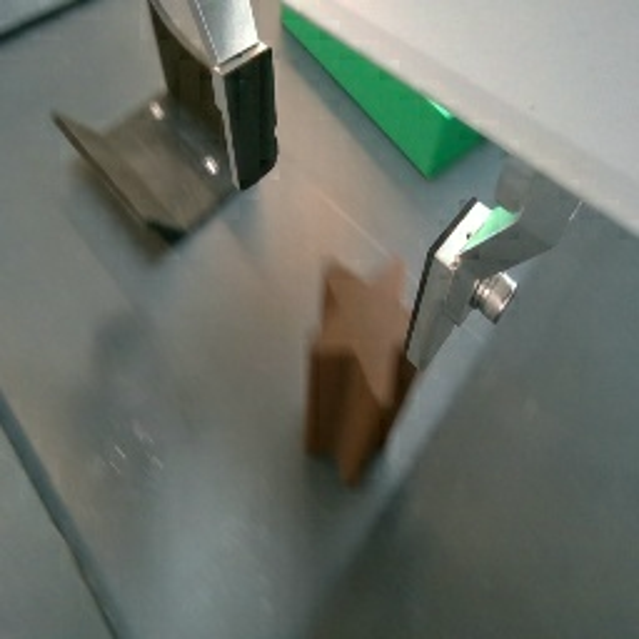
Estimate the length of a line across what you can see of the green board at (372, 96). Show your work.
True span ≈ 18.4 cm
Edges: (305, 47), (458, 159)
Span in pixels = √((458 - 305)² + (159 - 47)²) = 190 px
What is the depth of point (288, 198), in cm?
32.5
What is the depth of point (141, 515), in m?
0.221
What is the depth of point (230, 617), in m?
0.203
